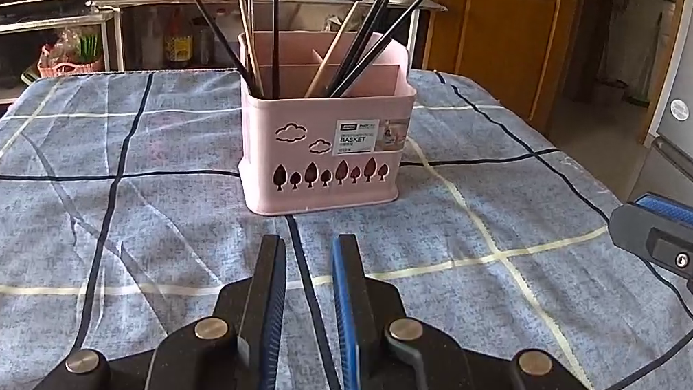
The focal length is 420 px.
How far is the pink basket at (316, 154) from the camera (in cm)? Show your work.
Actual span ≈ 14.5 cm
Edges: (242, 121), (408, 127)
Span in pixels = sqrt((408 - 242)^2 + (127 - 121)^2) = 166 px
Distance from the camera = focal length * actual span / span in pixels = 420 * 14.5 / 166 = 36.7 cm
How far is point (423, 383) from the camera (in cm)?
6.4
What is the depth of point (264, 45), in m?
0.390
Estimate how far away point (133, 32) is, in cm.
147.3
